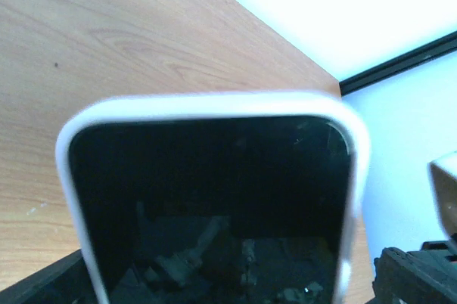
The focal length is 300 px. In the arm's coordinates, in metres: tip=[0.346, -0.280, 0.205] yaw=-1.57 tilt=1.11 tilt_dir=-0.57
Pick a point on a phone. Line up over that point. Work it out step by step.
Phone: pixel (215, 203)
Going straight down, the gripper lands at: (237, 266)
Offset right in the image ≈ -0.021 m
Offset up in the image ≈ 0.015 m
Image right, in the arm's axes = (cos(yaw), sin(yaw)) = (cos(-1.57), sin(-1.57)) = (0.001, -1.000)
Image up, in the arm's axes = (-sin(yaw), cos(yaw)) = (1.000, 0.001)
Move = offset right × image right + offset up × image up = -0.021 × (0.001, -1.000) + 0.015 × (1.000, 0.001) = (0.015, 0.021) m
Goal = tip + move = (0.346, -0.280) + (0.015, 0.021) = (0.361, -0.259) m
Length of the move = √(0.015² + 0.021²) = 0.026 m
Lined up to begin with (within 0.02 m)? 0.026 ≥ 0.02, so no
